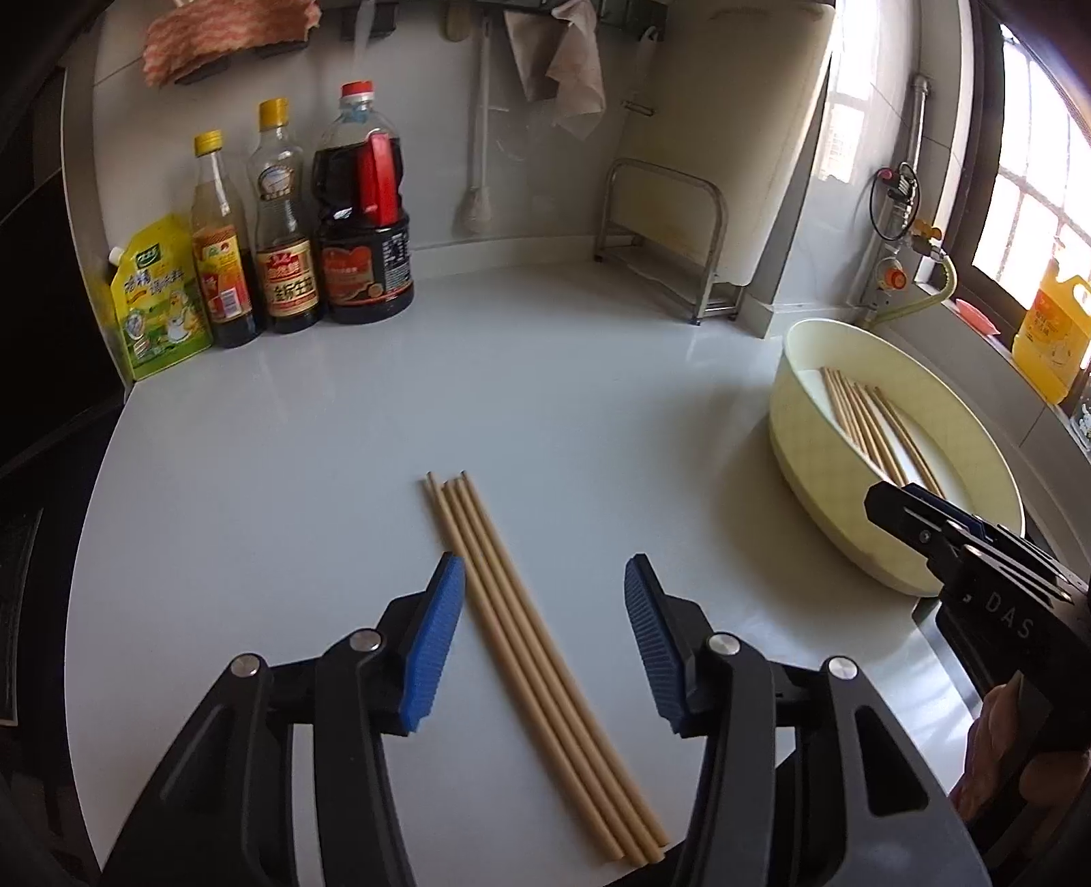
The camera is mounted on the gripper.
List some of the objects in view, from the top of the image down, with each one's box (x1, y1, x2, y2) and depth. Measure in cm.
1. white brush: [462, 11, 492, 234], 44.7 cm
2. large dark sauce bottle: [312, 81, 414, 323], 32.8 cm
3. glass sauce bottle: [248, 98, 320, 333], 32.4 cm
4. wooden chopstick: [455, 472, 669, 862], 21.5 cm

